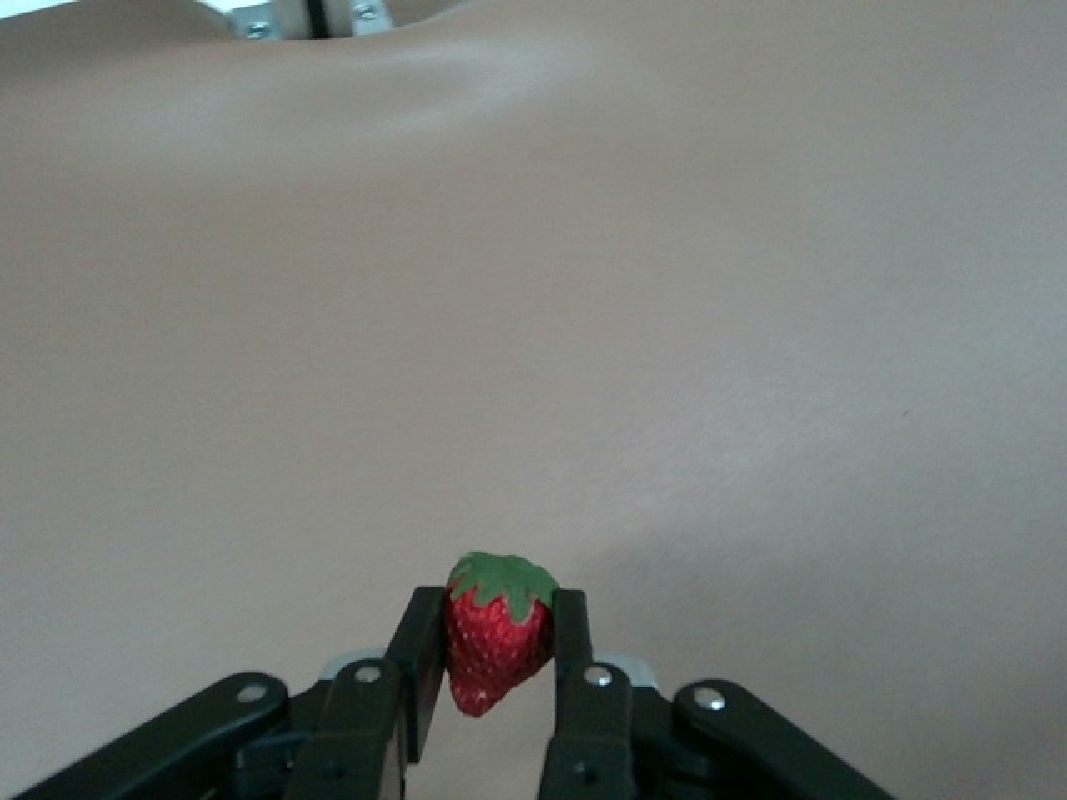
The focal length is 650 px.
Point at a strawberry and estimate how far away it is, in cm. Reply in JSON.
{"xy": [494, 630], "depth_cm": 14.5}
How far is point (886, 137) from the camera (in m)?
0.383
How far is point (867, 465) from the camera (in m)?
0.302
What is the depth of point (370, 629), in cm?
24.7
